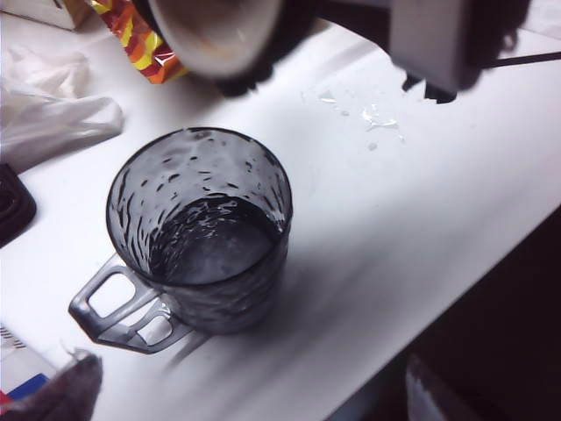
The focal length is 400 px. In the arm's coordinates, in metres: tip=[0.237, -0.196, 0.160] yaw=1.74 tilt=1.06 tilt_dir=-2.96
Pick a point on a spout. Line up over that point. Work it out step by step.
Spout: at (216, 31)
Where the gripper would land: (271, 419)
Gap right in the picture ≈ -0.012 m
Gap up in the picture ≈ 0.080 m
Picture right, in the arm's axes = (cos(yaw), sin(yaw)) = (cos(1.74), sin(1.74)) = (-0.168, 0.986)
Picture up, in the arm's axes = (-sin(yaw), cos(yaw)) = (-0.986, -0.168)
Move = gap right · picture right + gap up · picture up = -0.012 · (-0.168, 0.986) + 0.080 · (-0.986, -0.168) = (-0.077, -0.025) m
Goal = tip + move = (0.237, -0.196) + (-0.077, -0.025) = (0.160, -0.221) m
Distance to move = √((-0.077)² + (-0.025)²) = 0.081 m
Lined up before moving (within 0.02 m)? 0.081 ≥ 0.02, so no
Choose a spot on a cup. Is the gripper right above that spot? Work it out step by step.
Cup: at (198, 230)
Where the gripper would land: (271, 419)
Gap right in the picture ≈ -0.048 m
Gap up in the picture ≈ 0.099 m
Picture right, in the arm's axes = (cos(yaw), sin(yaw)) = (cos(1.74), sin(1.74)) = (-0.168, 0.986)
Picture up, in the arm's axes = (-sin(yaw), cos(yaw)) = (-0.986, -0.168)
Move = gap right · picture right + gap up · picture up = -0.048 · (-0.168, 0.986) + 0.099 · (-0.986, -0.168) = (-0.090, -0.064) m
Goal = tip + move = (0.237, -0.196) + (-0.090, -0.064) = (0.147, -0.260) m
Distance to move = √((-0.090)² + (-0.064)²) = 0.110 m
Lined up (within 0.02 m)? 0.110 ≥ 0.02, so no
